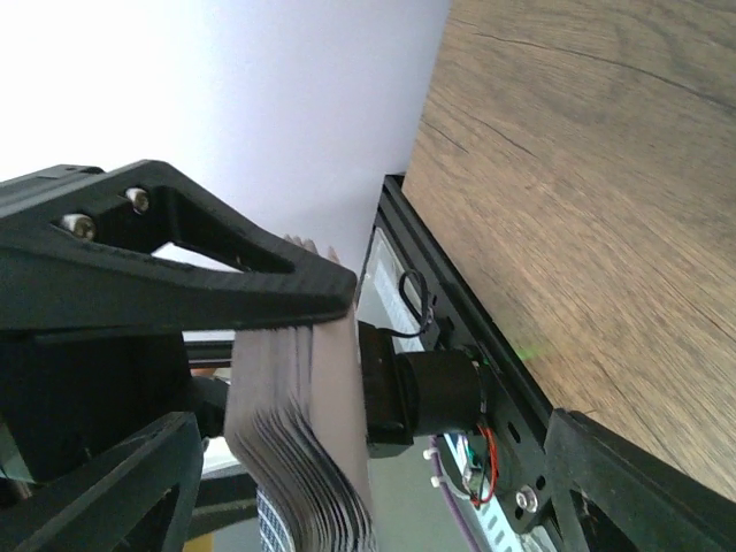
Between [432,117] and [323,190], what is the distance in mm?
171

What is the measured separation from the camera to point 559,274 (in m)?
0.28

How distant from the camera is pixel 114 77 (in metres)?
0.42

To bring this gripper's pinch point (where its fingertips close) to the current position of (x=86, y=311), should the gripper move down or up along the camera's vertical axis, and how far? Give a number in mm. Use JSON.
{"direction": "up", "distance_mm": 27}

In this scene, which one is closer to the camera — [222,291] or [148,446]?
[148,446]

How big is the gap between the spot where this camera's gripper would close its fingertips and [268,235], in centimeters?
5.9

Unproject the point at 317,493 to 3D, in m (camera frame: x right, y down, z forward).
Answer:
(-0.008, 0.038, 0.079)

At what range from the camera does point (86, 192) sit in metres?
0.11

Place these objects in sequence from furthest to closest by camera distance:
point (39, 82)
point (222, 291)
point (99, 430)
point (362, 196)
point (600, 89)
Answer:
point (362, 196)
point (39, 82)
point (600, 89)
point (99, 430)
point (222, 291)

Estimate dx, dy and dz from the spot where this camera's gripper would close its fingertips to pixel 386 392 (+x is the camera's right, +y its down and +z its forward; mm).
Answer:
(12, 41, 194)

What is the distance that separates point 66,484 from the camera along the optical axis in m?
0.06

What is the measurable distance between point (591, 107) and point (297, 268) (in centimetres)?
22.5

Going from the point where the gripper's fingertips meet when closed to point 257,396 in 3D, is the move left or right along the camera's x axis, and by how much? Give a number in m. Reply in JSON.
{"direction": "left", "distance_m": 0.021}

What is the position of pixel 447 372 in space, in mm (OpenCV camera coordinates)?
(59, 69, 322)

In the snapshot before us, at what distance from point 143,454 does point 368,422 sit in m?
0.21

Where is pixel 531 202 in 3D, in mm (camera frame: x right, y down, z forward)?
(112, -49, 302)

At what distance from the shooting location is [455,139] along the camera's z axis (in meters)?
0.40

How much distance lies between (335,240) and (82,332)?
0.51m

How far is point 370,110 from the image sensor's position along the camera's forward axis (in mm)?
510

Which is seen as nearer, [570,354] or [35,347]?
[35,347]

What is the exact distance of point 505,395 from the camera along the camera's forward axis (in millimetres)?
310

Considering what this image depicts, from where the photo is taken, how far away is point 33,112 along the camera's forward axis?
1.384ft

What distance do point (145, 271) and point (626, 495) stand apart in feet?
0.31

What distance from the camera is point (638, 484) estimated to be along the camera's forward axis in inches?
2.47

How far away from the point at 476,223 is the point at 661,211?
16.2 centimetres

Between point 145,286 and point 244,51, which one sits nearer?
point 145,286

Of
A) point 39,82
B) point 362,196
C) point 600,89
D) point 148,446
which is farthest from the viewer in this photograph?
point 362,196
